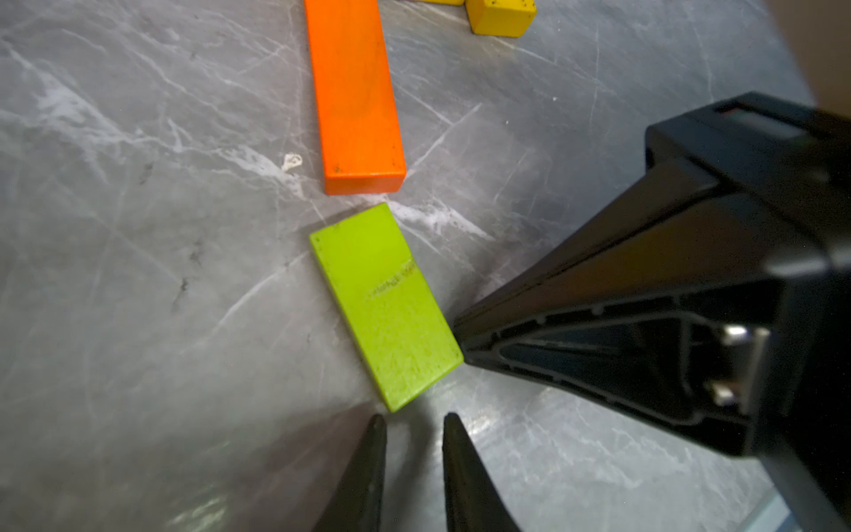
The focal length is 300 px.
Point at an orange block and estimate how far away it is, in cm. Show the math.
Pixel: (355, 92)
Edge pixels: (315, 99), (393, 91)
Size in the image = sqrt((393 - 315)^2 + (99 - 91)^2) = 78 px
Physical size ≈ 2.9 cm
Distance from the camera = focal length * physical size / size in the image = 300 * 2.9 / 78 = 11.2 cm
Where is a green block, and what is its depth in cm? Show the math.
Pixel: (387, 303)
Edge pixels: (346, 219), (427, 388)
Size in the image = sqrt((427 - 346)^2 + (388 - 219)^2) = 187 px
Physical size ≈ 5.8 cm
Distance from the camera = focal length * physical size / size in the image = 300 * 5.8 / 187 = 9.3 cm
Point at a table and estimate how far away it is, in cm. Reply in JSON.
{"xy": [138, 323], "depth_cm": 8.9}
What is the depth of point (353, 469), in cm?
7.0
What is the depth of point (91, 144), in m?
0.095
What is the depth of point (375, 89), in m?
0.112
